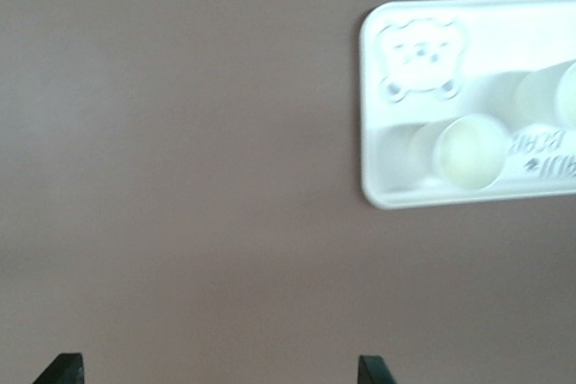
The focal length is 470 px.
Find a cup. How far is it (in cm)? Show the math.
Location: (463, 150)
Edge pixels: (414, 132), (504, 161)
Span in the image = √((504 - 414)² + (161 - 132)²) = 95 px
Physical span ≈ 9.7 cm
Distance from the camera = focal length × physical span / span in the image = 470 × 9.7 / 95 = 48.0 cm
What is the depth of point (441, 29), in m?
0.504
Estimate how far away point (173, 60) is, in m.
0.491
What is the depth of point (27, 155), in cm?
49.9
